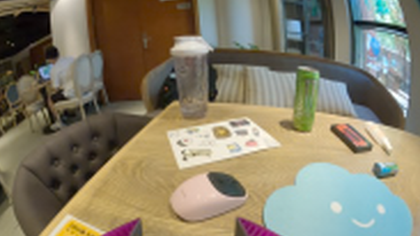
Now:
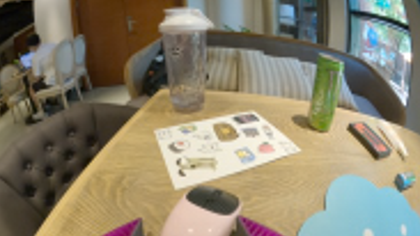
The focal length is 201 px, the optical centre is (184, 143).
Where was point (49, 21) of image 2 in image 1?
[66, 35]
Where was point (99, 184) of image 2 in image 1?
[123, 166]
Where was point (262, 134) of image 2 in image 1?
[251, 133]
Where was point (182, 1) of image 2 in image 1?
[194, 19]
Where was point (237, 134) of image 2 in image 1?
[230, 133]
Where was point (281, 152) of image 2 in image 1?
[263, 146]
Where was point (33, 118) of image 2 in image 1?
[51, 127]
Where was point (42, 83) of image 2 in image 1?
[61, 95]
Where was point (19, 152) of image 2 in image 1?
[48, 150]
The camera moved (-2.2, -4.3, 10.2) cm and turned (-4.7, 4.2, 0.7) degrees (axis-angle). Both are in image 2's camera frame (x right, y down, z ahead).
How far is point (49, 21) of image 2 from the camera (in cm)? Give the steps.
In image 1: (66, 35)
Lens distortion: too large to triangulate
Depth by eye ≈ 241.5 cm
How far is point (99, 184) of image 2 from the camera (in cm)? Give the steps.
In image 1: (123, 166)
Lens distortion: too large to triangulate
Depth by eye ≈ 26.8 cm
